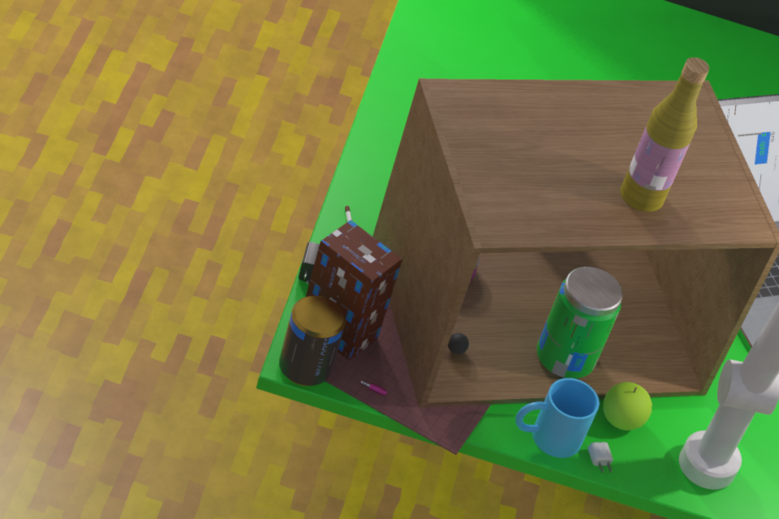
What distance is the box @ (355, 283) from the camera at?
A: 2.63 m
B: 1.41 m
A

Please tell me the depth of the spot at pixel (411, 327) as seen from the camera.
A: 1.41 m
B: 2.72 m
B

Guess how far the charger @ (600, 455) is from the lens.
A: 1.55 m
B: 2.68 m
B

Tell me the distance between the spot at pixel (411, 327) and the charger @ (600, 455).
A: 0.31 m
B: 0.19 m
A

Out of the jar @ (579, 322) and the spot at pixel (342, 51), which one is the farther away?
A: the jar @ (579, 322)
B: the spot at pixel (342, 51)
B

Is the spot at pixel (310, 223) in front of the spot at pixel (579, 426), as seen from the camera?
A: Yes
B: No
B

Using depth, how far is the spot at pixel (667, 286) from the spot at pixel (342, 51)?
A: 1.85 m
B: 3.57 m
A

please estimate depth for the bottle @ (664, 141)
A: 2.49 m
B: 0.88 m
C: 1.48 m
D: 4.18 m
A

